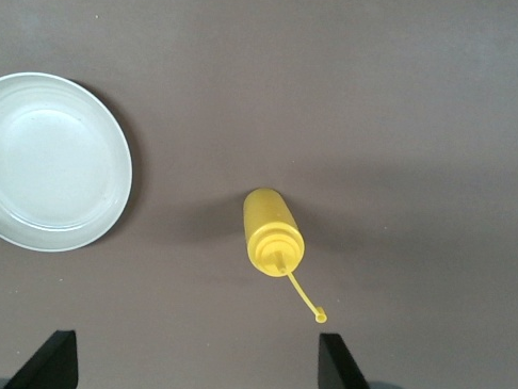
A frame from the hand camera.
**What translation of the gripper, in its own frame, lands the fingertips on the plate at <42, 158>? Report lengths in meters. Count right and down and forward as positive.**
-0.196, -0.063, 0.310

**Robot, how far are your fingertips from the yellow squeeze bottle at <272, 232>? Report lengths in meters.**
0.178

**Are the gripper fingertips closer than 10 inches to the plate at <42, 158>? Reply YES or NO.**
NO

